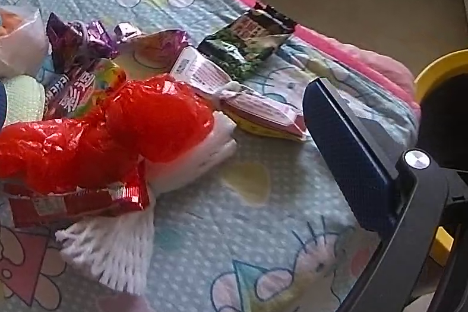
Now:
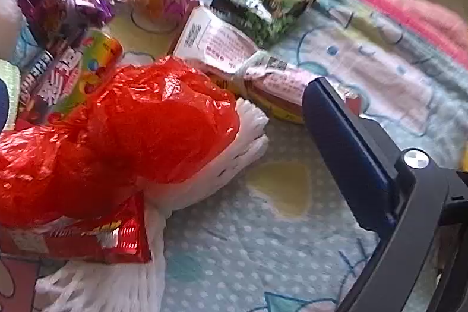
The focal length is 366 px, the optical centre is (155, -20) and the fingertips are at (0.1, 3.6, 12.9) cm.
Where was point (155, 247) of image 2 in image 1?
[148, 216]
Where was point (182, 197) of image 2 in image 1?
[170, 179]
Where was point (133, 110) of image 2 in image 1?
[141, 103]
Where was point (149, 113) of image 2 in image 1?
[152, 106]
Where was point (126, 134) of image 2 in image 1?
[135, 121]
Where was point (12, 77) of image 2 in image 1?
[37, 89]
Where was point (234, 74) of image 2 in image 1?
[212, 95]
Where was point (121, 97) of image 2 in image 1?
[133, 94]
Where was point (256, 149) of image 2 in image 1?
[227, 149]
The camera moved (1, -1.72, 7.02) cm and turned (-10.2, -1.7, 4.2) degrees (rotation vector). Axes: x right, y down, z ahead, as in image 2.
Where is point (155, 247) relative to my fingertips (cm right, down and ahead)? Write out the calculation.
Same point in image 1: (148, 216)
Lens distortion: too large to triangulate
Depth by eye ≈ 12.9 cm
Right of the camera ≈ 0.0 cm
Down from the camera ≈ 11.7 cm
From the fingertips = (right, down, depth) - fingertips = (0.0, 11.7, 12.9) - (0.1, 3.6, 12.9) = (-0.1, 8.1, 0.0) cm
Would the fingertips close on that exact spot? no
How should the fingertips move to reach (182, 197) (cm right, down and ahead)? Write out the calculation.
Same point in image 1: (170, 179)
Lens distortion: large, but it has little effect on this depth
With the camera's turn undone = (170, 179) rotated by (10.2, 1.7, -4.2) degrees = (191, 100)
Parallax in y = 100 - 197 = -97 px
Pixels from centre = 100 - (-20) = 120 px
Depth = (focal length × move down - pixels from centre × move ahead) / parallax = (366 × (-1.72) - 120 × 7.02) / (-97) = (-629.52 - 842.4) / (-97) = -1471.92 / (-97) = 15.2 cm
Right of the camera ≈ 1.3 cm
Down from the camera ≈ 10.3 cm
From the fingertips = (right, down, depth) - fingertips = (1.3, 10.3, 15.2) - (0.1, 3.6, 12.9) = (1.2, 6.7, 2.3) cm
Would the fingertips close on that exact spot? no
